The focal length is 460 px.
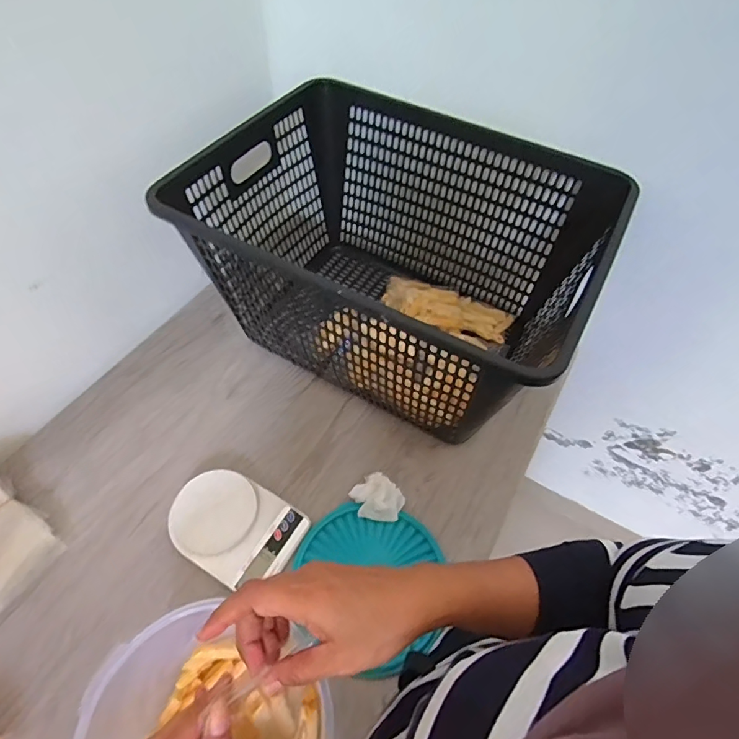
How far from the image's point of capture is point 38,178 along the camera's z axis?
730mm

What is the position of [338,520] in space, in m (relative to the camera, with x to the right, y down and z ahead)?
(-0.044, 0.218, 0.668)

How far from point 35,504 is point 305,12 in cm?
85.0

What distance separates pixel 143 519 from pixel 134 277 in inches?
17.32

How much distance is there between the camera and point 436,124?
28.88 inches

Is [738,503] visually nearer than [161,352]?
No

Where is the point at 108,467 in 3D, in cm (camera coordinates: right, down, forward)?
(-39.8, 15.0, 70.5)

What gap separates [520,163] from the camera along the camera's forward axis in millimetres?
705

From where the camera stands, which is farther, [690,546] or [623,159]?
[623,159]

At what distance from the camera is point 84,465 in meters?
0.709

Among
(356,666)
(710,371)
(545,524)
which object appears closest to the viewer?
(356,666)

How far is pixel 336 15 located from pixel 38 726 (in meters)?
1.029

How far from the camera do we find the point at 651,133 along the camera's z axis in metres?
0.571

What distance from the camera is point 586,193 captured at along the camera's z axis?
684 millimetres

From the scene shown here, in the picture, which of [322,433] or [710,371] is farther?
[710,371]

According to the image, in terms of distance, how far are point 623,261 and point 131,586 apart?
0.908 metres

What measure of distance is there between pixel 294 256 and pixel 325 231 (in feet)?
0.312

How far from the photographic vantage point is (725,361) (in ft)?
2.576

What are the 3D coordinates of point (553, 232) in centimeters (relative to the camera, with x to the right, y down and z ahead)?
(29.6, -22.0, 74.4)

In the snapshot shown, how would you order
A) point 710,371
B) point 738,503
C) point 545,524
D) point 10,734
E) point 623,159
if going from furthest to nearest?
1. point 545,524
2. point 738,503
3. point 710,371
4. point 623,159
5. point 10,734

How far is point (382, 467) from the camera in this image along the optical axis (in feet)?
2.367

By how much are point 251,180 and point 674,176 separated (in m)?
0.601

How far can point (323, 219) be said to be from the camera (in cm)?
91.5
